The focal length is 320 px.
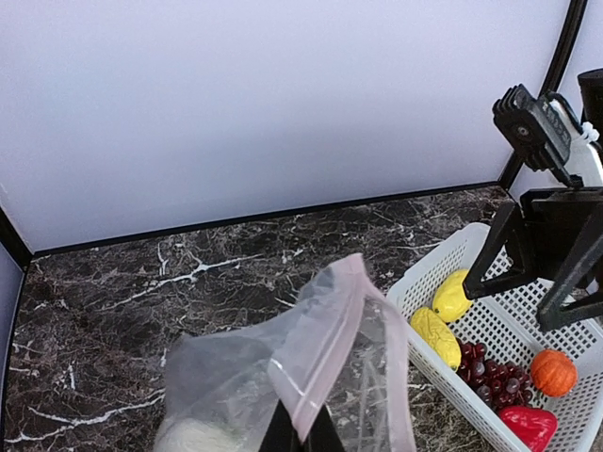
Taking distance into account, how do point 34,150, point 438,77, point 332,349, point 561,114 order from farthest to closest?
point 438,77
point 34,150
point 561,114
point 332,349

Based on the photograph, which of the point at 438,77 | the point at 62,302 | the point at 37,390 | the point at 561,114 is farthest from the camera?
the point at 438,77

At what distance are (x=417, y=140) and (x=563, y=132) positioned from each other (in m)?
0.482

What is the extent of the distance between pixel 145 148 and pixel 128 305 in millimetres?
248

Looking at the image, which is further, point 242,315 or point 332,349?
point 242,315

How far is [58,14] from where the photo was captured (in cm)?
28.0

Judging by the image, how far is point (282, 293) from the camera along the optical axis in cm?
48.6

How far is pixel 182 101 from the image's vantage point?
43.2 cm

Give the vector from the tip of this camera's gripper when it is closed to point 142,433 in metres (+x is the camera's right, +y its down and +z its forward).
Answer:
(-0.192, 0.206, 0.227)

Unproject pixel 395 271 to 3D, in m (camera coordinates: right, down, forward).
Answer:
(0.172, 0.075, 0.525)

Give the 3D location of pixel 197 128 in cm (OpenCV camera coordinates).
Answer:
(-14.8, -15.2, 46.9)

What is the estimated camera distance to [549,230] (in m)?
0.187

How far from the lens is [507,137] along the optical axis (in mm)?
178

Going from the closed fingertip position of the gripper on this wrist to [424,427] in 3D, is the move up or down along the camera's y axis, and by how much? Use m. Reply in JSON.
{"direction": "down", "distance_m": 0.209}

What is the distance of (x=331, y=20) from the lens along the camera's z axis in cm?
40.1

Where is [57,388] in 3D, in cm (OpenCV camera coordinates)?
(-33.8, 23.1, 33.6)

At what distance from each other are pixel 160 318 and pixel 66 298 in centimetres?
18.4

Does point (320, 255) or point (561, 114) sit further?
point (320, 255)

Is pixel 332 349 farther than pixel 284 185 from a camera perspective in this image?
No

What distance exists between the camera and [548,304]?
12.5cm

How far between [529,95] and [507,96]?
15 millimetres

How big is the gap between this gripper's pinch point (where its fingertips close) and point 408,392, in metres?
0.366

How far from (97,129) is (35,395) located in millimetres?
412

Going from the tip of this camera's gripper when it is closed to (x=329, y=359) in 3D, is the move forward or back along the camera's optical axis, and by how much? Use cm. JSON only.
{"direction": "back", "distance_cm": 3.0}

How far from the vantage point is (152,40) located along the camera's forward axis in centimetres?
35.5

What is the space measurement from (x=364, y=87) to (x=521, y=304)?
44.8 cm

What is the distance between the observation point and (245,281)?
0.498 meters
